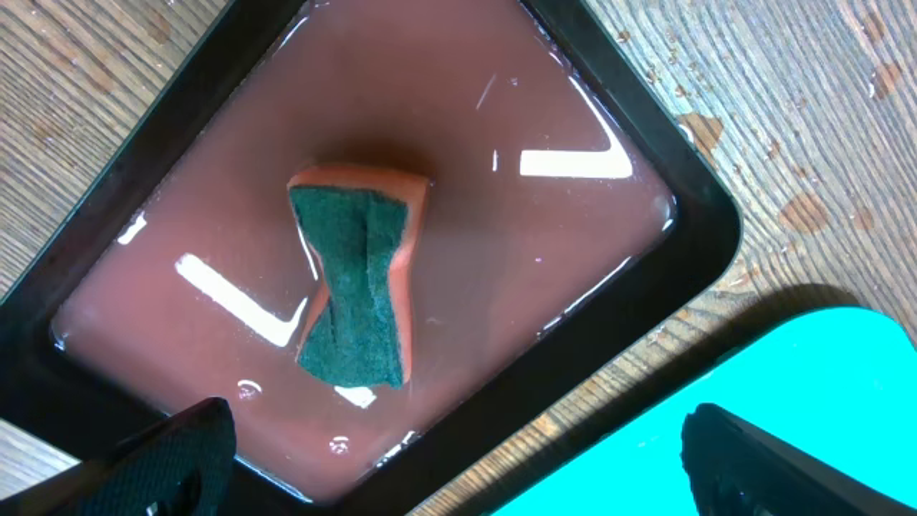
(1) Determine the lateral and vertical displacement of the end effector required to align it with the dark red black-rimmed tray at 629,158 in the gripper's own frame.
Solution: right 2.9 in; up 0.9 in
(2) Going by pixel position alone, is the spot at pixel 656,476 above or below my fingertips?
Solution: below
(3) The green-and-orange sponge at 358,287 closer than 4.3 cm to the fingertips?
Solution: nope
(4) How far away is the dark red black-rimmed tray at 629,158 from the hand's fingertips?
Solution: ~5.8 in
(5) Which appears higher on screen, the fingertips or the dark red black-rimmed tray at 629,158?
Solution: the dark red black-rimmed tray at 629,158
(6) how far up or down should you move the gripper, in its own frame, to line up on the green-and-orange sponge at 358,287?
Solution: down 0.8 in
